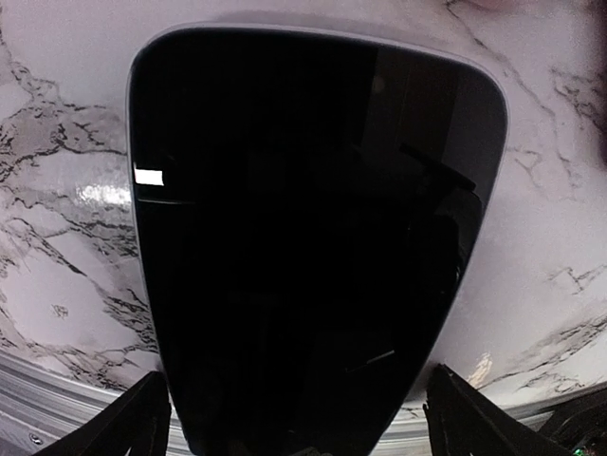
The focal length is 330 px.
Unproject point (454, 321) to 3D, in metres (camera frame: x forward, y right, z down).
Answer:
(0.083, 0.045, 0.027)

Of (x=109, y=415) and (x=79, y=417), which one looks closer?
(x=109, y=415)

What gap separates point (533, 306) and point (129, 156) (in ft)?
0.393

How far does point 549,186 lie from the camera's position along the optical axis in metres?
0.067

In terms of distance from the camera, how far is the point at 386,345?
84mm

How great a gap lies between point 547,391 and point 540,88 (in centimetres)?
13.1

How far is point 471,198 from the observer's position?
0.221ft

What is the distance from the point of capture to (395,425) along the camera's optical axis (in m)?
0.105

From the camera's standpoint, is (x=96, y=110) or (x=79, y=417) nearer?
(x=96, y=110)

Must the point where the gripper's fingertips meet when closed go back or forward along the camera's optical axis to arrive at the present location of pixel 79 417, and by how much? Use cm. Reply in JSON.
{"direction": "forward", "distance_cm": 1.8}

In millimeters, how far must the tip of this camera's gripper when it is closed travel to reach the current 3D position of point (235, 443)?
40

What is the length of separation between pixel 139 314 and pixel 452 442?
0.099 meters

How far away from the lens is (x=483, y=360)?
9.1cm

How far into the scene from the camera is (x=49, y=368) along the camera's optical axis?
0.096 metres

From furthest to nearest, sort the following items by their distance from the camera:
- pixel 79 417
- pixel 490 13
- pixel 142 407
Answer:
pixel 79 417
pixel 142 407
pixel 490 13

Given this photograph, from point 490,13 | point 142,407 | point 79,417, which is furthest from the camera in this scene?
point 79,417

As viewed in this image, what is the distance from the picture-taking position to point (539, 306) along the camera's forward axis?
0.083 metres

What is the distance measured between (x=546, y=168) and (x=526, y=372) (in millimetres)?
83

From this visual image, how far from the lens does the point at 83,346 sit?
89 mm

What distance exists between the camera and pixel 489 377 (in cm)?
9.6

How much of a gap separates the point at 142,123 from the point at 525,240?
0.320 ft

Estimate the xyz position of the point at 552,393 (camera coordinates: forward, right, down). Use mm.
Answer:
(106, 120, 79)

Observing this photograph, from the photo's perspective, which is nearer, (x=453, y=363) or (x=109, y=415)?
(x=109, y=415)

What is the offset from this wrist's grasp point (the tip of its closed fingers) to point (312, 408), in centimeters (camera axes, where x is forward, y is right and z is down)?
(0.0, 0.4, 0.7)

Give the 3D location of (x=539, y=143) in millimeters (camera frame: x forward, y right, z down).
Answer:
(63, 60, -20)

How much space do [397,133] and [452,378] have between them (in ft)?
0.231

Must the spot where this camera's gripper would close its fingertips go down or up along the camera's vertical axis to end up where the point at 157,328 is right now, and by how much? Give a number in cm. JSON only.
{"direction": "up", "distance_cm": 2.4}
